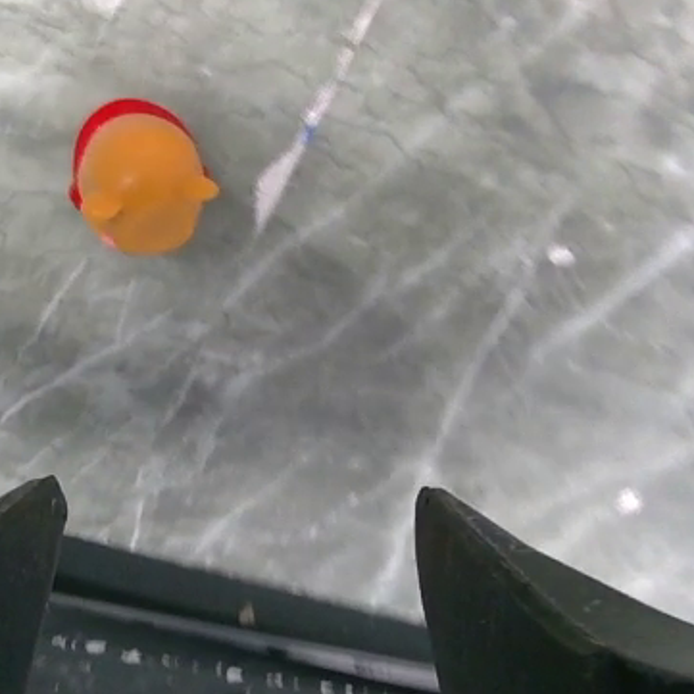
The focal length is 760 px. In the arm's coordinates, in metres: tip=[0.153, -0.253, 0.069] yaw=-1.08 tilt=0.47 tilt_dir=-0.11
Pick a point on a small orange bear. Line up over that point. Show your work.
Small orange bear: pixel (141, 183)
Going straight down, the gripper lands at: (179, 366)
Offset right in the picture ~ -0.013 m
Offset up in the picture ~ 0.058 m
Picture right, in the arm's axes = (cos(yaw), sin(yaw)) = (cos(-1.08), sin(-1.08)) = (0.471, -0.882)
Picture up, in the arm's axes = (-sin(yaw), cos(yaw)) = (0.882, 0.471)
Move = offset right * picture right + offset up * picture up = -0.013 * (0.471, -0.882) + 0.058 * (0.882, 0.471) = (0.045, 0.039) m
Goal = tip + move = (0.153, -0.253) + (0.045, 0.039) = (0.198, -0.214) m
Length of the move = sqrt(0.045**2 + 0.039**2) = 0.060 m
Lined up before the move (within 0.02 m)? 0.060 >= 0.02, so no
